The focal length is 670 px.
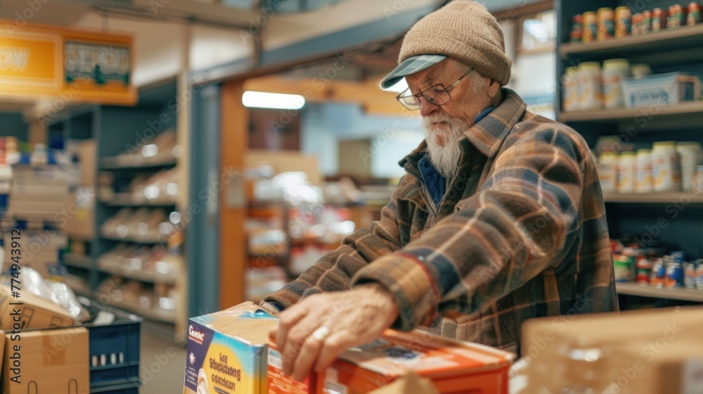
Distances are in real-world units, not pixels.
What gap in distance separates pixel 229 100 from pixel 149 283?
125 inches

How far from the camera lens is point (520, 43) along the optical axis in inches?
241

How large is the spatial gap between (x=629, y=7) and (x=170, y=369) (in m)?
4.24

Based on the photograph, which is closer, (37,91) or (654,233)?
(654,233)

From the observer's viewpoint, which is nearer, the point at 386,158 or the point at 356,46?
the point at 356,46

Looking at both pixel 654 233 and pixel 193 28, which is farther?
pixel 193 28

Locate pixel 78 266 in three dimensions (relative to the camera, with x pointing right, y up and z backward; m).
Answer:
(-3.95, -1.00, -9.74)

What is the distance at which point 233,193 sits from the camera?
643 centimetres

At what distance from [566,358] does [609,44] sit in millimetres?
2711

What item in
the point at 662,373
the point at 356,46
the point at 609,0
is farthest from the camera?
the point at 356,46

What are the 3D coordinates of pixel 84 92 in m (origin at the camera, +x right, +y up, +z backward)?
(-2.17, 0.85, -5.48)

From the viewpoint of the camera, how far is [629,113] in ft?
10.4

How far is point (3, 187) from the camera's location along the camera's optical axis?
5.57m

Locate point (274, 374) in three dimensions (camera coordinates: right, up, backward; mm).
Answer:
(-147, -338, -1281)

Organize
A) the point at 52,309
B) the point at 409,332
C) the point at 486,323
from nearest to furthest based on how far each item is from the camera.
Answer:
1. the point at 409,332
2. the point at 486,323
3. the point at 52,309

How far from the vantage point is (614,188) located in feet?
10.7

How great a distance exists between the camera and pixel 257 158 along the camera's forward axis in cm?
803

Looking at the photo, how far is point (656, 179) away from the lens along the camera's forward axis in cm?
312

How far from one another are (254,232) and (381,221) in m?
4.81

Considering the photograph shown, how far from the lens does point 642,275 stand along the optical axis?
315cm

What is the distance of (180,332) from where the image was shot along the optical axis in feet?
22.1

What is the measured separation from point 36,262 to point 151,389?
1.95 meters

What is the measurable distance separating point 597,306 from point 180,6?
5.04 meters
